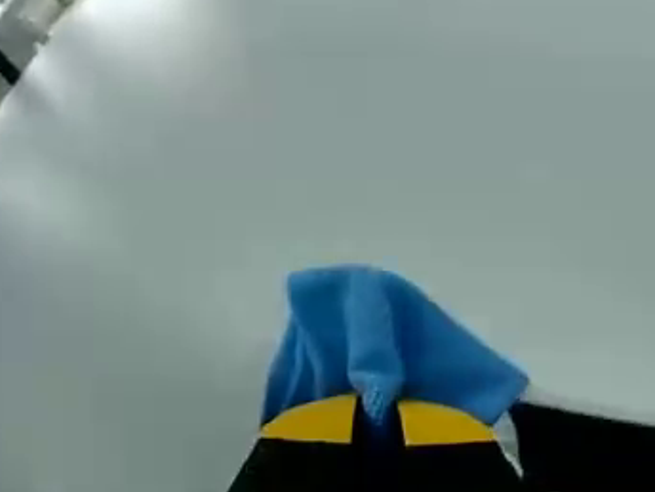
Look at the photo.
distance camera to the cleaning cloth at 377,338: 117 mm.
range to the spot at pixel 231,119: 220 mm.
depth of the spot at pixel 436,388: 113 mm.
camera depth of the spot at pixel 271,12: 260 mm.
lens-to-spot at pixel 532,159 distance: 156 mm.
